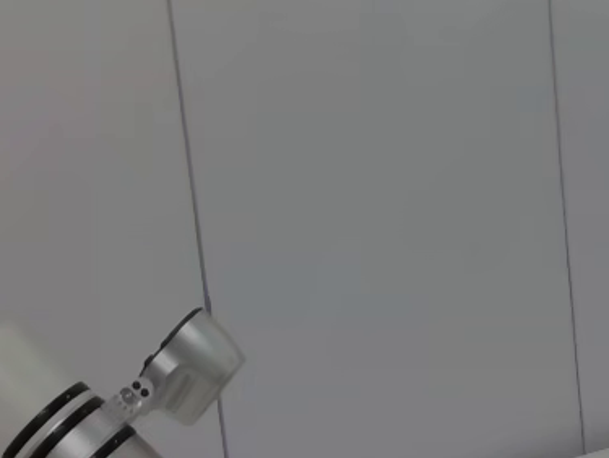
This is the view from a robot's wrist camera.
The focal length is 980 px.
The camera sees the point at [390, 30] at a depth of 0.885 m.
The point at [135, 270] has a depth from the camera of 0.817 m.
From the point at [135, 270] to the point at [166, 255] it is 0.028 m.
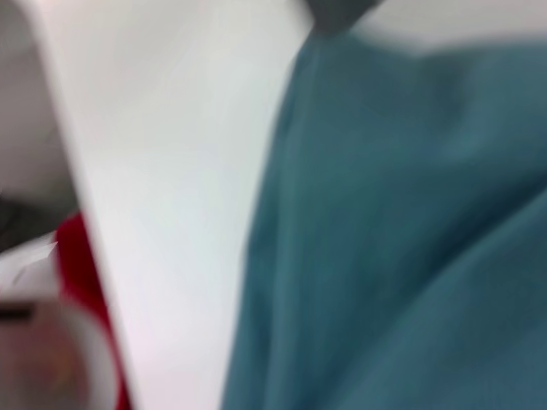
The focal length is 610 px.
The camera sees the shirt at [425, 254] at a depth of 0.243 m.
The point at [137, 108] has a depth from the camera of 0.326 m.
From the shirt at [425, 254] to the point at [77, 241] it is 0.661 m.
